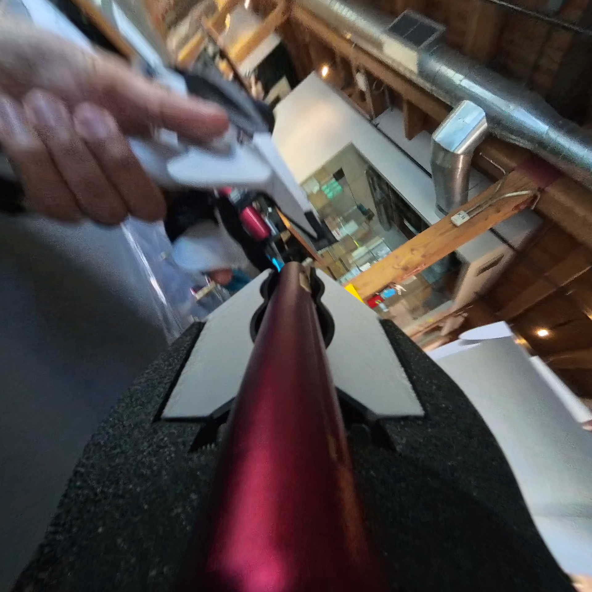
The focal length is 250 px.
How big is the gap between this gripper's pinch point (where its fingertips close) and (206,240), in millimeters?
68

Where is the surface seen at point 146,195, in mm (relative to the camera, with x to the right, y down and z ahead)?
(-84, -57, 140)

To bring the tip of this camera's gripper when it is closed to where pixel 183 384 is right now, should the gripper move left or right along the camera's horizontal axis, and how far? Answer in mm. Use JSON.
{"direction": "left", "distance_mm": 31}

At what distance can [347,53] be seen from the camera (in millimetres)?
4145

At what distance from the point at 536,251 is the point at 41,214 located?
217.42 inches

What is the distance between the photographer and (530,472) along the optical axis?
0.42 m

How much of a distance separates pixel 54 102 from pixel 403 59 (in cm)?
405.4

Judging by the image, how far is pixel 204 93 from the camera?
143mm

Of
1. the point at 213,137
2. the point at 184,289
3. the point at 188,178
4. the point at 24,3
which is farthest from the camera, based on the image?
the point at 24,3

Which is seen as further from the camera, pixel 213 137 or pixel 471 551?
pixel 213 137

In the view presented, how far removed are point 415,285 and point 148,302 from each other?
14.424 feet

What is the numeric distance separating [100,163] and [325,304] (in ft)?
0.43

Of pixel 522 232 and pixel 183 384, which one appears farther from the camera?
pixel 522 232

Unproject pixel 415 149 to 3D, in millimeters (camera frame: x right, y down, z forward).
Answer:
(2219, -2717, 4612)

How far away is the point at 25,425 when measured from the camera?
14.1cm

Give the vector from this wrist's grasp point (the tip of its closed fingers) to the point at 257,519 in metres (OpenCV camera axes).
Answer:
(-0.005, 0.052, -0.112)

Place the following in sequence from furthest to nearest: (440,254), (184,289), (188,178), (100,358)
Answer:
1. (440,254)
2. (184,289)
3. (100,358)
4. (188,178)

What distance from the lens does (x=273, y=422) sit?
0.147 feet

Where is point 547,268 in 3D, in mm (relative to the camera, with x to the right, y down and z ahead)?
(4009, -436, 3965)

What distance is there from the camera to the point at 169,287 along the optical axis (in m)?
0.31

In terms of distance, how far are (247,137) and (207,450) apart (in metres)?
0.15

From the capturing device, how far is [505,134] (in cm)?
229.2

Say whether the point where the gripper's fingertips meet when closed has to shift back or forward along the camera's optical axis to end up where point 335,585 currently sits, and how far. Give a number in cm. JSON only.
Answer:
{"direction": "back", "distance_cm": 11.5}

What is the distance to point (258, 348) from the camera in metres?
0.07

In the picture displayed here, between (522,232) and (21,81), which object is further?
(522,232)

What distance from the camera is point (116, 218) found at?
141mm

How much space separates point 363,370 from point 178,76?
19.7cm
